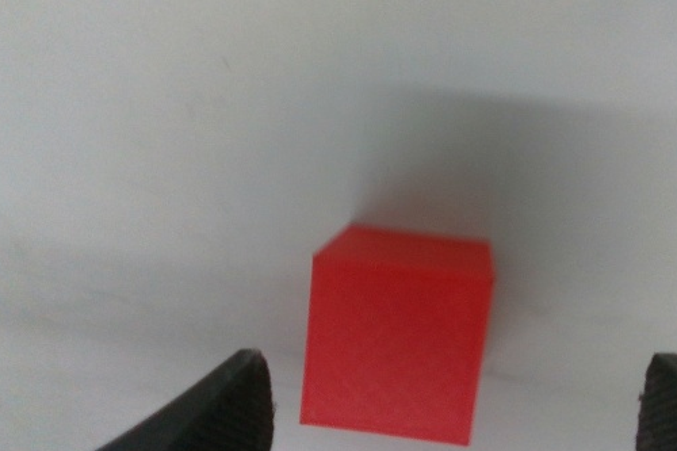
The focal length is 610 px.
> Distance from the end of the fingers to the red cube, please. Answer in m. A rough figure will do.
Around 0.05 meters, I'd say.
